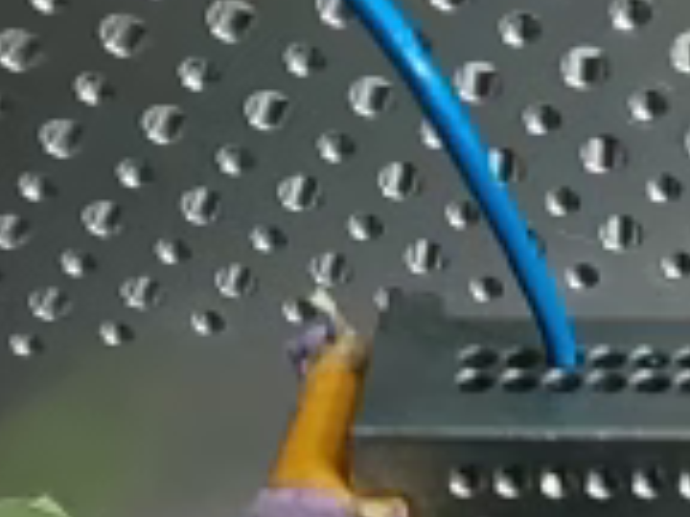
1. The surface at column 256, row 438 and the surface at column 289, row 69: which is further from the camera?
The surface at column 256, row 438
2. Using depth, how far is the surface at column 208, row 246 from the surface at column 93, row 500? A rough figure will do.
89 mm
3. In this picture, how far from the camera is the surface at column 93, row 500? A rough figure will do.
357 mm
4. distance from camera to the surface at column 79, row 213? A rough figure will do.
297 mm
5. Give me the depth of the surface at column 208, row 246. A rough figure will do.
298 mm
